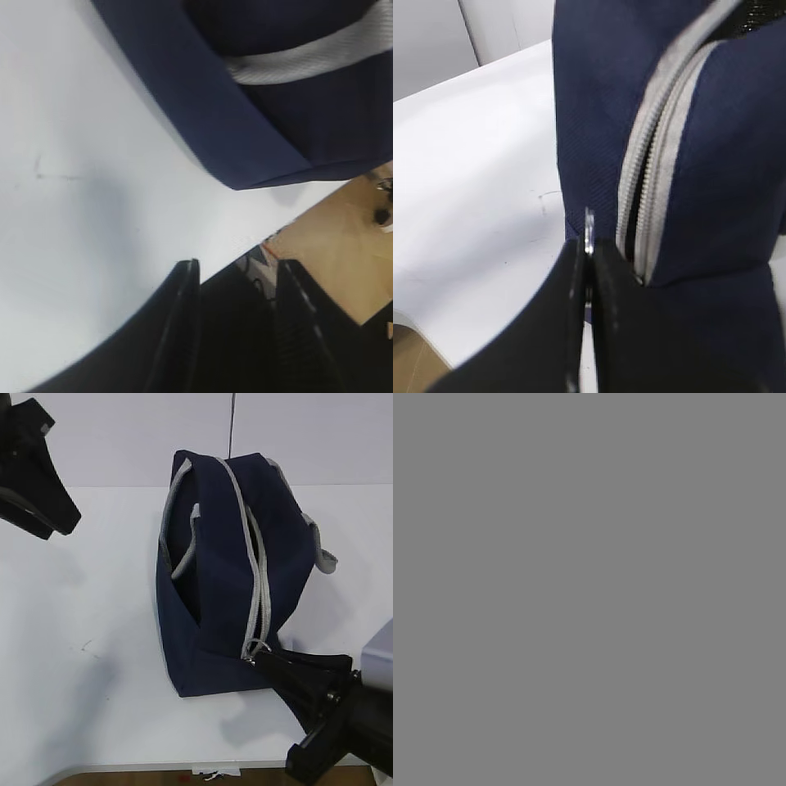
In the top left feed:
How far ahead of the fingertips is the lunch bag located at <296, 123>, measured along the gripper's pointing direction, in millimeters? 133 mm.
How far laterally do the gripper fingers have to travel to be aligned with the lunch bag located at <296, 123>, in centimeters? Right 3.5 cm.
